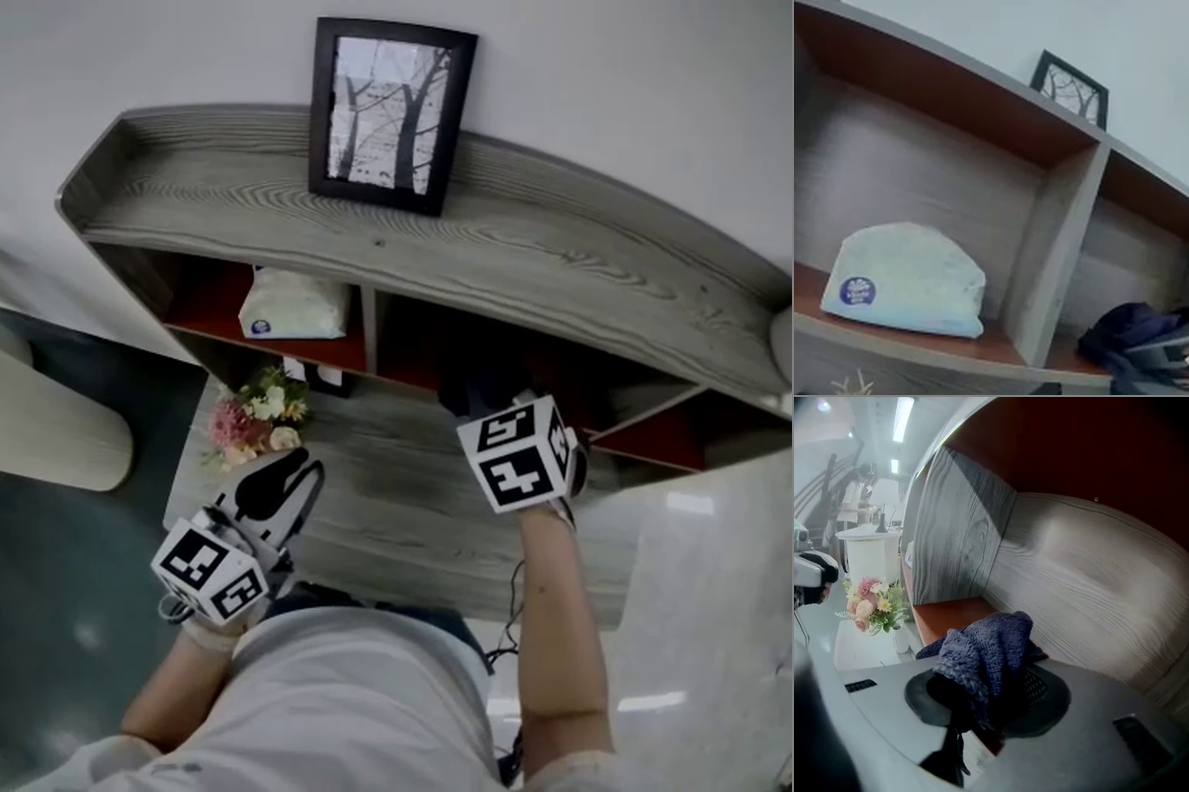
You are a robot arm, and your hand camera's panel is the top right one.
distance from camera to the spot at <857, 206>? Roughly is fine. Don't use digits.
thirty-two centimetres

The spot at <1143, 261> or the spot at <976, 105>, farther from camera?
the spot at <1143, 261>

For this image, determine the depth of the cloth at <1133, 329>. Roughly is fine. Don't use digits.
twenty-four centimetres

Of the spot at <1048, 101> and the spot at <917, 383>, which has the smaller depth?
the spot at <1048, 101>

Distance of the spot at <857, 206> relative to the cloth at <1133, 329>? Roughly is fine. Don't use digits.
thirty-three centimetres

